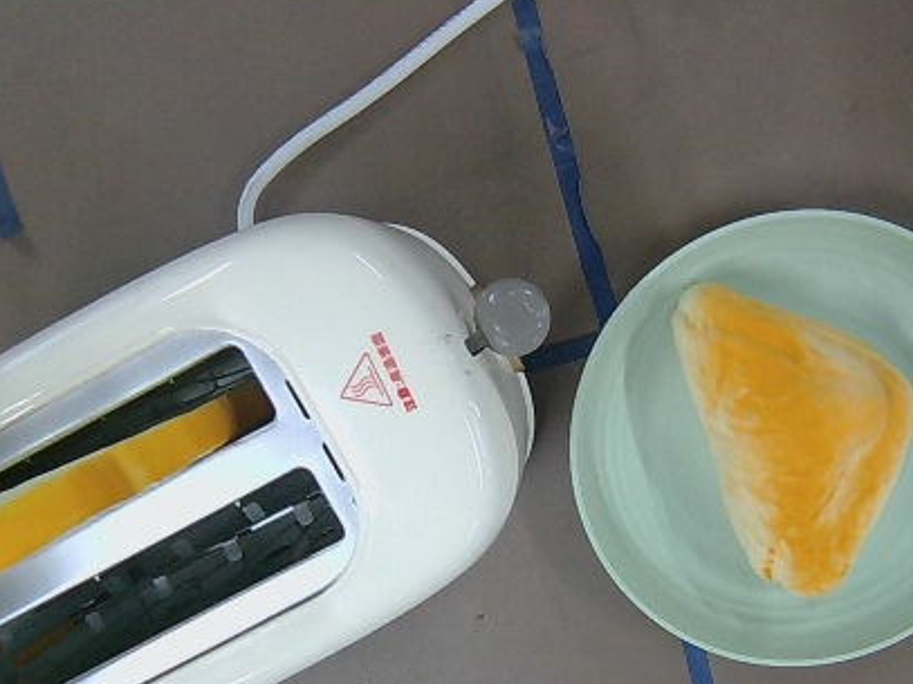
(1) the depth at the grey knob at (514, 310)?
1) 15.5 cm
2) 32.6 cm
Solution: 2
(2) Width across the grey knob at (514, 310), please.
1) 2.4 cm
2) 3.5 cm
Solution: 1
